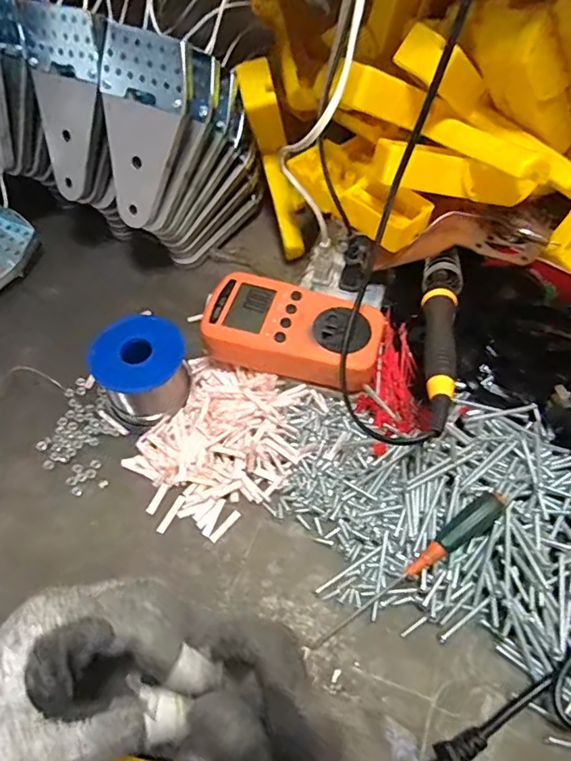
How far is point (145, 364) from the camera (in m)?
0.355
